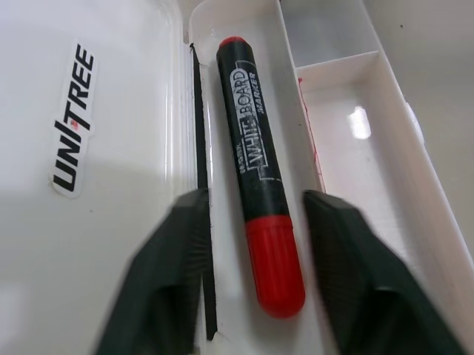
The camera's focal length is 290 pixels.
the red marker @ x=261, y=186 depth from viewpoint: 0.098 m.
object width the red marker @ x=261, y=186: 0.015 m.
